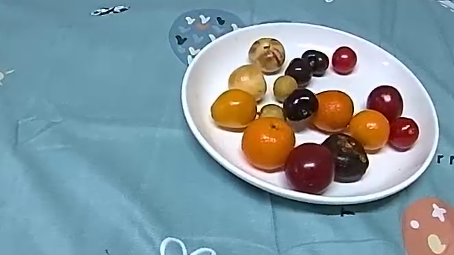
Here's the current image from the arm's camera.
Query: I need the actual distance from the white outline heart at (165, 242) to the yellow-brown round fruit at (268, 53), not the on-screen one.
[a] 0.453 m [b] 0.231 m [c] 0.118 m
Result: b
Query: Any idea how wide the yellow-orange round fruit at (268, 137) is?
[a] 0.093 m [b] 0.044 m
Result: b
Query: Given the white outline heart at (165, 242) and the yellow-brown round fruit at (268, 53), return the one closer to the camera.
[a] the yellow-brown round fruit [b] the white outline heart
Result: b
